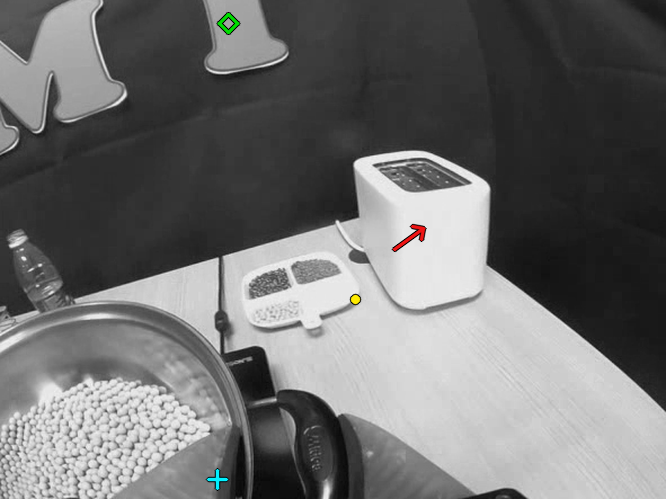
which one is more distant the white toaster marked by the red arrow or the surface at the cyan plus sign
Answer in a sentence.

Between the white toaster marked by the red arrow and the surface at the cyan plus sign, the greater distance from the camera belongs to the white toaster marked by the red arrow.

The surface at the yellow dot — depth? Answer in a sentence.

The surface at the yellow dot has a depth from the camera of 469 millimeters.

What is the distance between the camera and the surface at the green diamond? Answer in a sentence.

Looking through the camera, the surface at the green diamond is about 532 millimeters away.

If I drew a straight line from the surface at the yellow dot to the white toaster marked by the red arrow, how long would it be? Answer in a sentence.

A straight line from the surface at the yellow dot to the white toaster marked by the red arrow would be 159 millimeters long.

